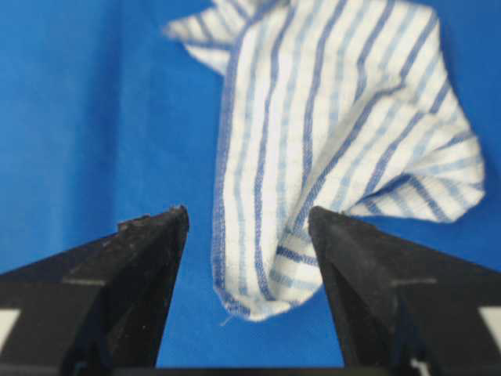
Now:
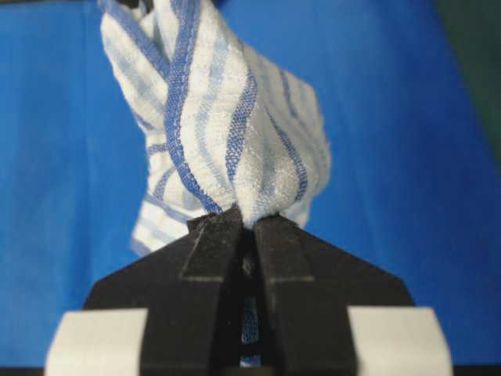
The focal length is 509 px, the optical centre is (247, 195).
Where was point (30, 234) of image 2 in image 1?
[35, 30]
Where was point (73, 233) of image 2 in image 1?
[96, 31]
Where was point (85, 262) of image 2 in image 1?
[112, 71]
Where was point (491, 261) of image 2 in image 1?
out of view
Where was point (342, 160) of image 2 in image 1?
out of view
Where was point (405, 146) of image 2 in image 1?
out of view
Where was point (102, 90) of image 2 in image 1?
out of view
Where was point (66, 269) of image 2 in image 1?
[83, 79]
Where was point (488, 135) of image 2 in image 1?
out of view
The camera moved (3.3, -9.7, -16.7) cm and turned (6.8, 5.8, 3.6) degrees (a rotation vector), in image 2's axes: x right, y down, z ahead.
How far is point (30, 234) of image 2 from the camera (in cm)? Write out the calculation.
In image 1: (35, 30)
Lens distortion: small
With the camera's turn undone = (35, 30) rotated by (-6.8, -5.8, -3.6) degrees = (-29, 104)
Parallax in y = 104 - 234 = -130 px
Pixels from centre = 104 - 195 = -91 px
Depth = (focal length · move down - pixels from centre · move ahead) / parallax = (509 · (-9.7) - (-91) · (-16.7)) / (-130) = (-4937.3 - 1519.7) / (-130) = -6457 / (-130) = 49.7 cm
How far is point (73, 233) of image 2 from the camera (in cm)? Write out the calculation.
In image 1: (96, 31)
Lens distortion: small
With the camera's turn undone = (96, 31) rotated by (-6.8, -5.8, -3.6) degrees = (35, 102)
Parallax in y = 102 - 233 = -131 px
Pixels from centre = 102 - 195 = -93 px
Depth = (focal length · move down - pixels from centre · move ahead) / parallax = (509 · (-9.7) - (-93) · (-16.7)) / (-131) = (-4937.3 - 1553.1) / (-131) = -6490.4 / (-131) = 49.5 cm
